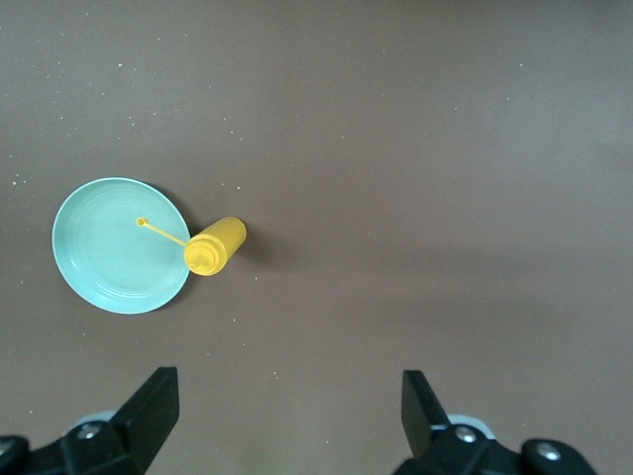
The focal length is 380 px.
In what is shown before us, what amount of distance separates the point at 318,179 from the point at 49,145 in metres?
0.38

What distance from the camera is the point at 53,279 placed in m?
0.58

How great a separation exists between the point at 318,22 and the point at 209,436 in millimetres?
654

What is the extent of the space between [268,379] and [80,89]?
0.50 meters

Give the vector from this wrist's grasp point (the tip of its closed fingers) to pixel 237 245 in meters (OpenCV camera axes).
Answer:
(-0.096, -0.051, 0.341)

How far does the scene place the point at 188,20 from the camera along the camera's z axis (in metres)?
0.51

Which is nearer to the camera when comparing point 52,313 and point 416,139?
point 416,139

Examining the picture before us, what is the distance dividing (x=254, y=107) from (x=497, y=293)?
17.69 inches

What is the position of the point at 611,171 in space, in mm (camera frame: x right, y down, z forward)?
(420, -97, 544)

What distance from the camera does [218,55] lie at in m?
0.51

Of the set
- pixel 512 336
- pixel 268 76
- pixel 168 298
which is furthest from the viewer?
pixel 512 336

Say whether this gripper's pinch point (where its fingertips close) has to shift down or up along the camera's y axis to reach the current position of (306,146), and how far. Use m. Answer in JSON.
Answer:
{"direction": "up", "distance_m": 0.189}

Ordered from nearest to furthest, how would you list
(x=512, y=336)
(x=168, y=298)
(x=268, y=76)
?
(x=268, y=76), (x=168, y=298), (x=512, y=336)

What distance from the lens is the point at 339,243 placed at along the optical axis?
56.4 cm

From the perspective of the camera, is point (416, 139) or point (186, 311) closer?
point (416, 139)

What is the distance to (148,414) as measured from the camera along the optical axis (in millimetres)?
123

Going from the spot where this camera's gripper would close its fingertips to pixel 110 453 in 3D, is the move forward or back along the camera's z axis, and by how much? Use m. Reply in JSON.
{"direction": "back", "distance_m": 0.066}

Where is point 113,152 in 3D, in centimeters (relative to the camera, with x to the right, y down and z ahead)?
(-29.2, -12.2, 53.8)

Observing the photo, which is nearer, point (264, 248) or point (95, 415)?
point (264, 248)

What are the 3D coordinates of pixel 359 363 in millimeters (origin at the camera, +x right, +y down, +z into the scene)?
(64, 196, 602)

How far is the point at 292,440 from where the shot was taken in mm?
631

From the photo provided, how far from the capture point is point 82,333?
594mm

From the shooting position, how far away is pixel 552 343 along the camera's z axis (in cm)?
59.6

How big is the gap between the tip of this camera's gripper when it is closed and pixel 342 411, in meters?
0.51

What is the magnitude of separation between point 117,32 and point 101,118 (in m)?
0.12

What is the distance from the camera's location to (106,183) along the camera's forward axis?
52.7 cm

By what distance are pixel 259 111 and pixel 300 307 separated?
0.29 metres
